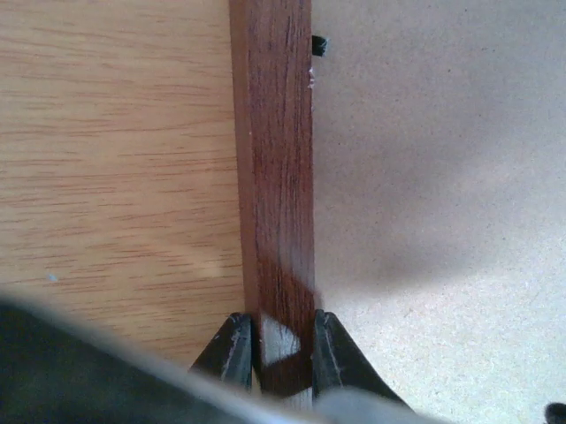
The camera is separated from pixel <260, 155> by 0.08 meters.
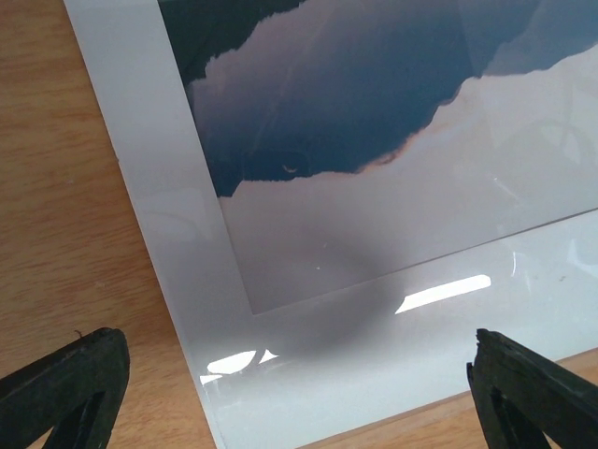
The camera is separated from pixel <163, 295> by 0.12 meters.
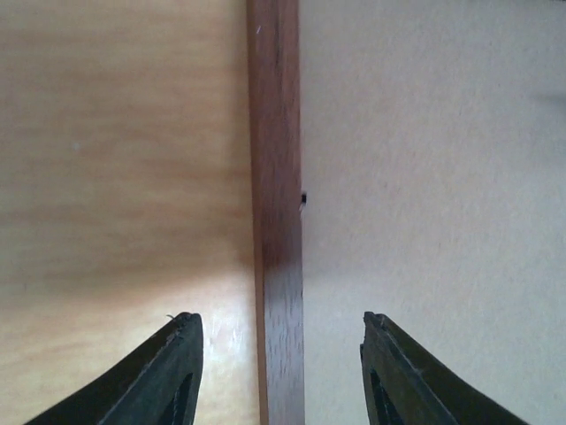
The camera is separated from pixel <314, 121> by 0.13 meters.
